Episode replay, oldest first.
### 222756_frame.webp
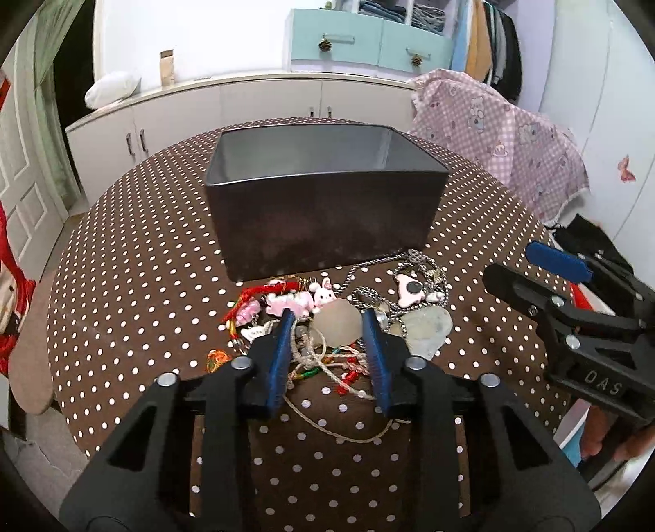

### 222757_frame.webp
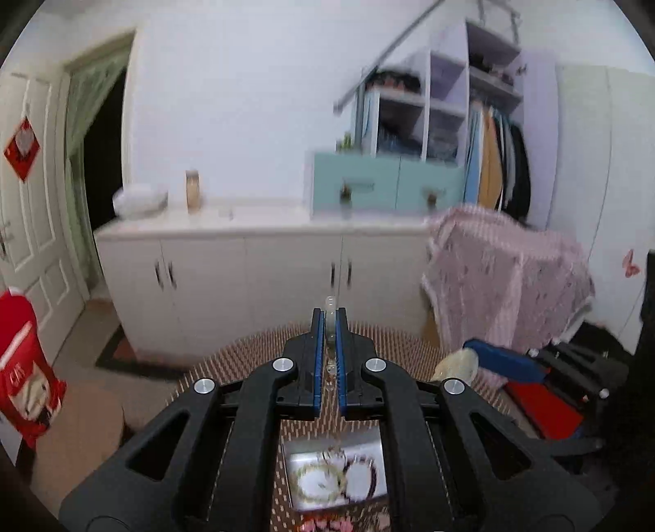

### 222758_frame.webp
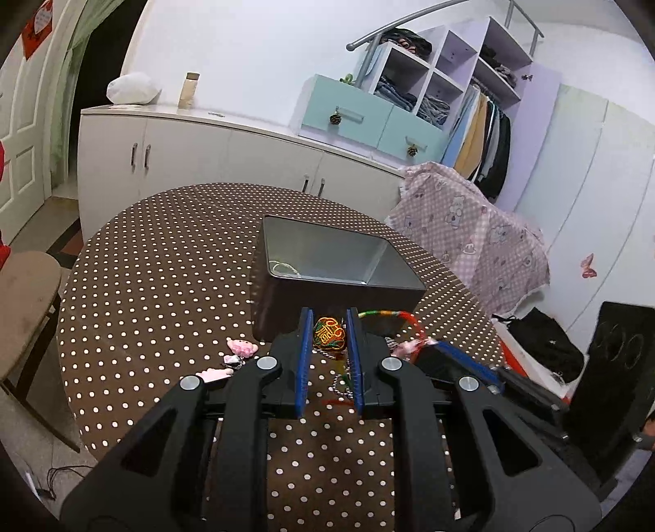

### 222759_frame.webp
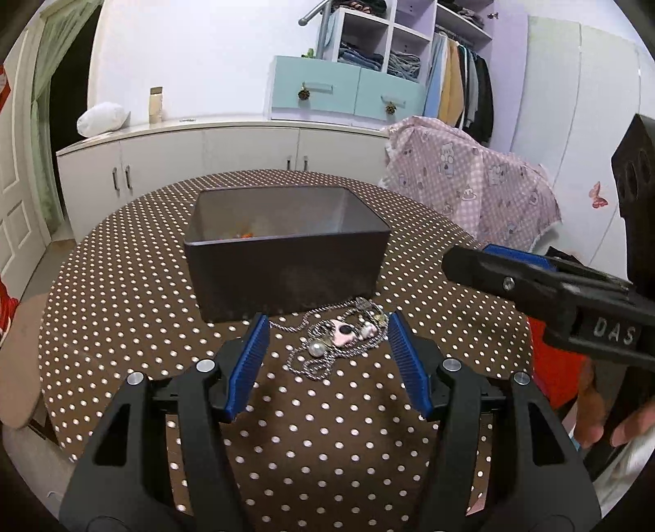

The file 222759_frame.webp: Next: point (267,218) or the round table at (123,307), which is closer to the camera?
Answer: the round table at (123,307)
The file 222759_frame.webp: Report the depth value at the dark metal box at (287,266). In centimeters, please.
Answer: about 16.1 cm
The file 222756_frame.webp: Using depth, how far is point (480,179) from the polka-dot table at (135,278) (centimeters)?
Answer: about 40.4 cm
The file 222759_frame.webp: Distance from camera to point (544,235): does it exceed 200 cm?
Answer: no
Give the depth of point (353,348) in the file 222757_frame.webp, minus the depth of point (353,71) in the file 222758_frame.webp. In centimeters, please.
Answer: -106.1 cm
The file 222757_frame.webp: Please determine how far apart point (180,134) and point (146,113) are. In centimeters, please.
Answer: about 30.3 cm
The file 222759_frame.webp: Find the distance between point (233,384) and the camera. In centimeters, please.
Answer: about 6.8 cm
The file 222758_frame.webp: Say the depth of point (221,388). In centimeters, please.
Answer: about 7.0 cm
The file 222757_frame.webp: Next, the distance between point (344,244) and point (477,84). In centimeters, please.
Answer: about 117.9 cm
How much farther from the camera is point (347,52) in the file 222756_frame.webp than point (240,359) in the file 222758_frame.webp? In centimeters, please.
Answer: 62.5 cm
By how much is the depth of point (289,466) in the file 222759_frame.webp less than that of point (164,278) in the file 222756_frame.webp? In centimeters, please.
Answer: 5.1 cm
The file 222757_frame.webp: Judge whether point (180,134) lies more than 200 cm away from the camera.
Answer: no
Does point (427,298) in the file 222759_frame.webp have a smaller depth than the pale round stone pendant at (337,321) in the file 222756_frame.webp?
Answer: no
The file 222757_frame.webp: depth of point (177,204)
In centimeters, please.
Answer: about 124.5 cm
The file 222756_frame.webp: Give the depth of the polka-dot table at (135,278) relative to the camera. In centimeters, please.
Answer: about 14.0 cm
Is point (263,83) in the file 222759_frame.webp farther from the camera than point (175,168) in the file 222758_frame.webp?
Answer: yes
